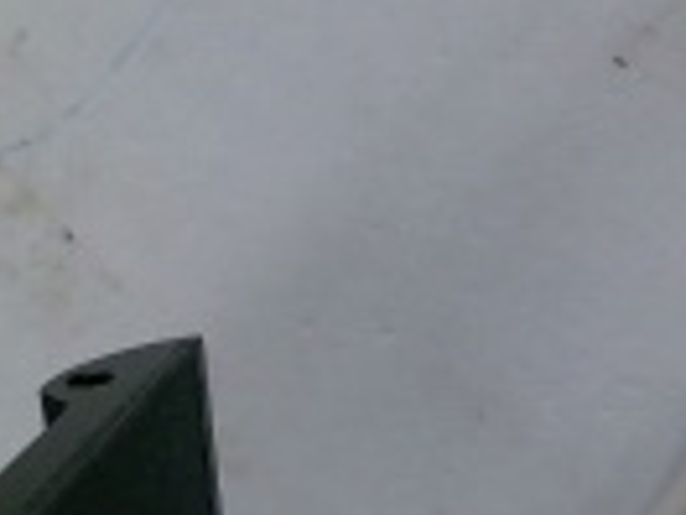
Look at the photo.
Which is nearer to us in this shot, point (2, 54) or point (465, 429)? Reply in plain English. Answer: Closer: point (465, 429)
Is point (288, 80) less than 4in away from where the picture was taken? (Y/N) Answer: N
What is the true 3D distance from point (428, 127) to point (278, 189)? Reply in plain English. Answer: roughly 1.2in
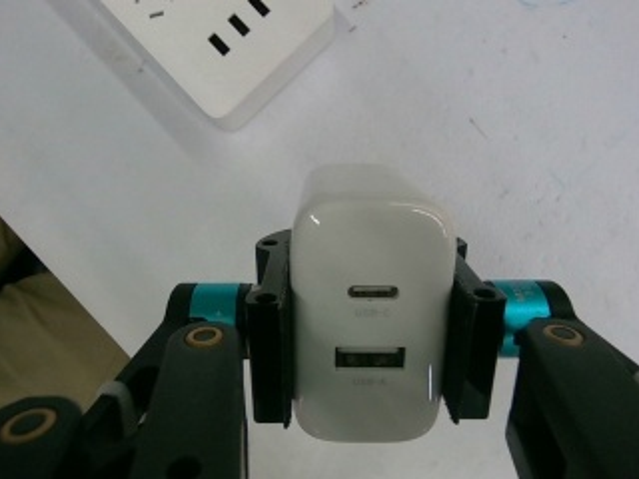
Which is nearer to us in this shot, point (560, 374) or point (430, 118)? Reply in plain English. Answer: Closer: point (560, 374)
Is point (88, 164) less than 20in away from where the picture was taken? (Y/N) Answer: Y
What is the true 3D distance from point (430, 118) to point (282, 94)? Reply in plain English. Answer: roughly 3.3in
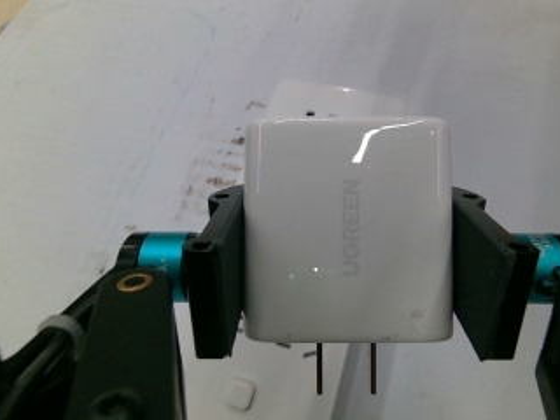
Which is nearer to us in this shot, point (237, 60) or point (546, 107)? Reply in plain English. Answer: Closer: point (546, 107)
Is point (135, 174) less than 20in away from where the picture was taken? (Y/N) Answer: Y
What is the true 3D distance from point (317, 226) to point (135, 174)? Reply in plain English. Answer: roughly 8.8in
